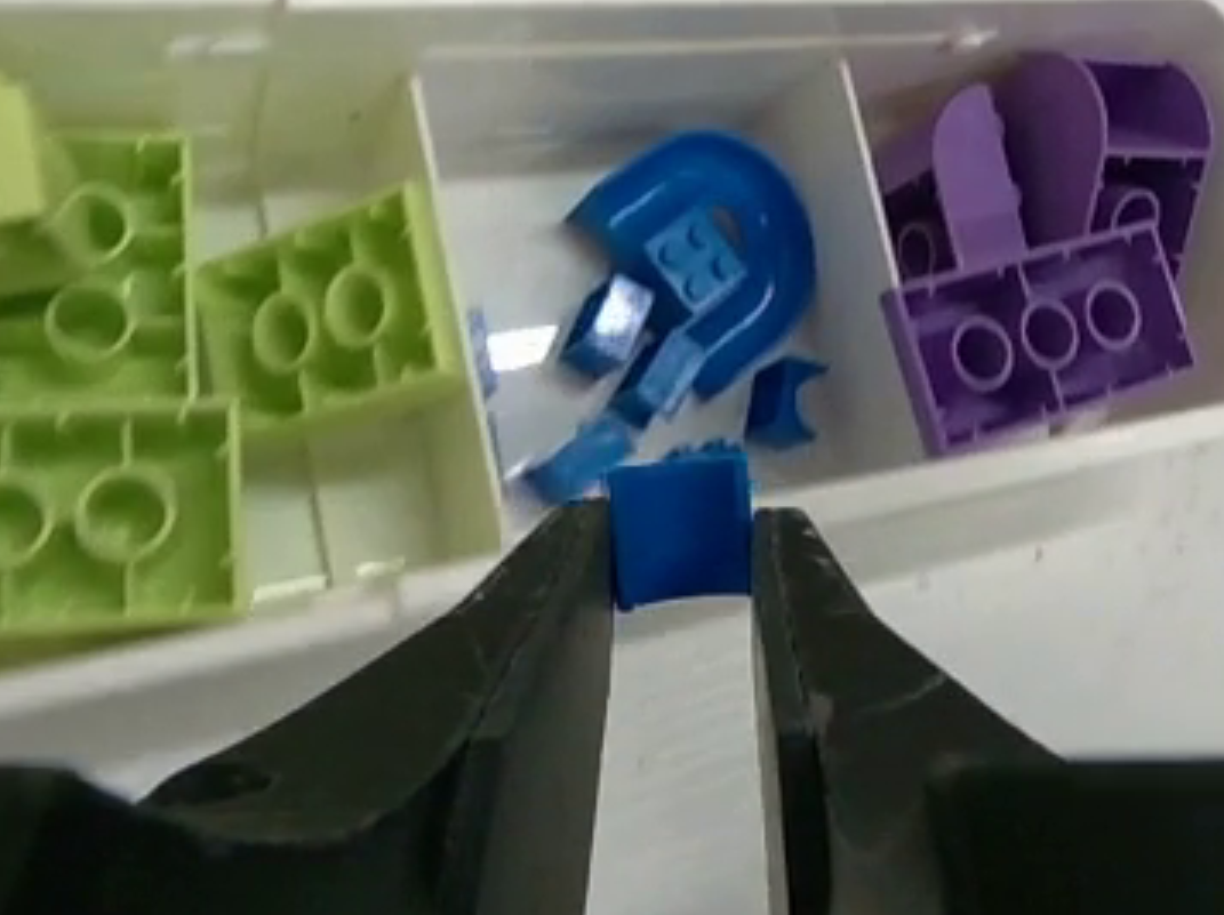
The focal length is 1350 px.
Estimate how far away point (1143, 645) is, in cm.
32.2
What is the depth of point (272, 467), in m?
0.240
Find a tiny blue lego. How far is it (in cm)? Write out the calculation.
Position in the image: (605, 327)
Edge pixels: (584, 375), (632, 280)
Size in the image = √((632 - 584)² + (375 - 280)²) = 106 px
Physical size ≈ 2.1 cm
Distance from the camera = focal length · physical size / size in the image = 1350 · 2.1 / 106 = 26.7 cm
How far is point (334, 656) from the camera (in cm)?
24.2
